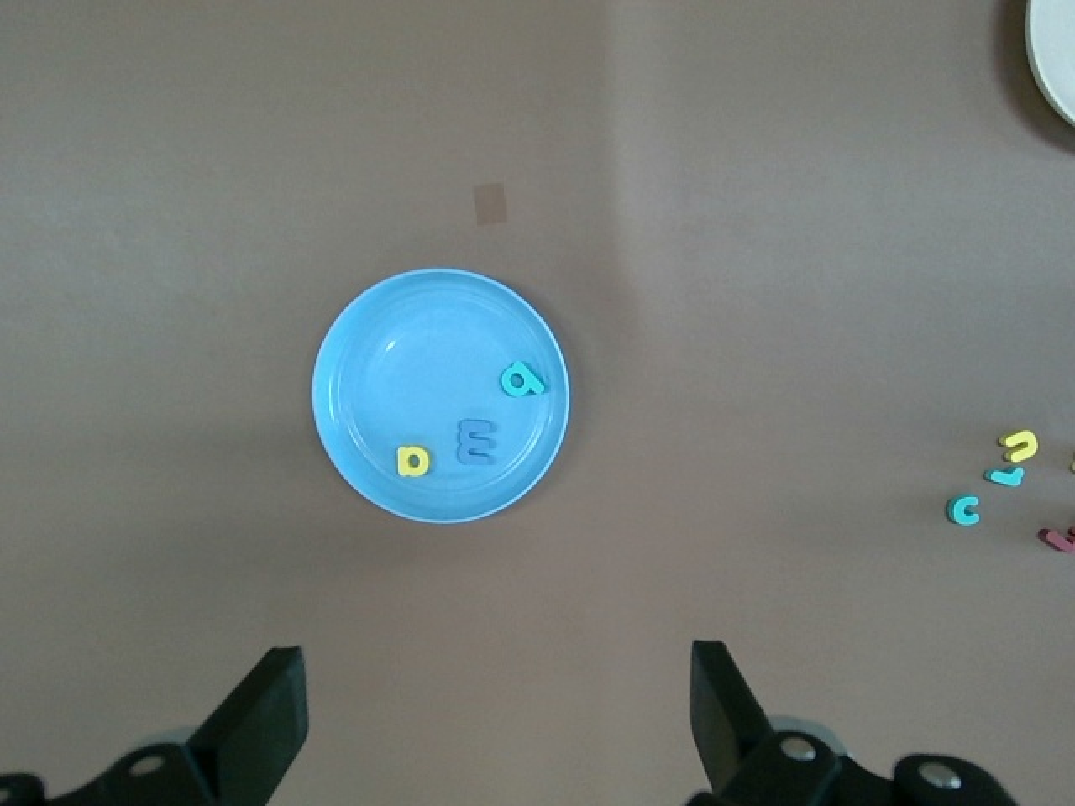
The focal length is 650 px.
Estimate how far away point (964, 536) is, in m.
0.545
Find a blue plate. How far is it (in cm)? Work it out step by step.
Position in the image: (442, 390)
Endpoints: (313, 396), (568, 396)
Span in pixels = 568 - 313 = 255 px
Physical span ~ 19.6 cm
Distance from the camera = focal length * physical span / span in pixels = 650 * 19.6 / 255 = 50.0 cm
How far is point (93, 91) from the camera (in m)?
0.488
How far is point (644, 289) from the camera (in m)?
0.514
